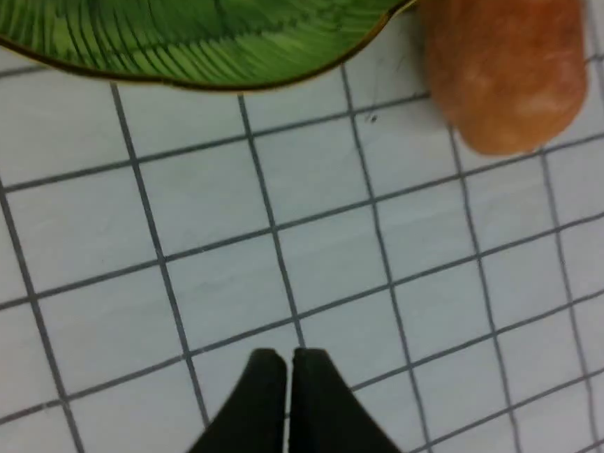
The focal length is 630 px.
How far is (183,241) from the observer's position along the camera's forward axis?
10.28 inches

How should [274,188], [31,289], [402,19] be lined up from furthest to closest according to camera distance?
[402,19] > [274,188] > [31,289]

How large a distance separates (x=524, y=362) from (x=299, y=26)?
20.2 cm

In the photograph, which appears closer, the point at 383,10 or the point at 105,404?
the point at 105,404

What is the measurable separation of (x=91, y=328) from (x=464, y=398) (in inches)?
7.17

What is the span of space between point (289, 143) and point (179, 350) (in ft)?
0.337

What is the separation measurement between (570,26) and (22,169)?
231 mm

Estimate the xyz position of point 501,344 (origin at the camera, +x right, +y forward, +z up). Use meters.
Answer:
(0.101, 0.323, -0.060)

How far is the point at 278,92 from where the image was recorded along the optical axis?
28.3cm

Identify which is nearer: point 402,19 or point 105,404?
point 105,404

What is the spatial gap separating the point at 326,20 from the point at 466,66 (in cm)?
6.4

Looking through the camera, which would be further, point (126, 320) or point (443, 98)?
point (443, 98)

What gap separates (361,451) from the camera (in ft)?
0.262

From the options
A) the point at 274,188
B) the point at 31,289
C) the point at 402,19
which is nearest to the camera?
the point at 31,289

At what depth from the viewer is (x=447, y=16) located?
0.937ft

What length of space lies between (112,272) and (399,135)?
149mm

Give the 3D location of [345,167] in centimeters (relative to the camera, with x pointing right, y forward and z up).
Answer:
(2.0, 29.4, 2.8)

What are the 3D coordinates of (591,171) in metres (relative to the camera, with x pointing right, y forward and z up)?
(0.158, 0.354, 0.030)

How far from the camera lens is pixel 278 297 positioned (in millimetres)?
277

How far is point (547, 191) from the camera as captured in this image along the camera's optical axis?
340 millimetres

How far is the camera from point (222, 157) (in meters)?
0.271

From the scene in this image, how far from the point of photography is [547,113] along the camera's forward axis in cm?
27.5

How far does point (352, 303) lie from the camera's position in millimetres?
291
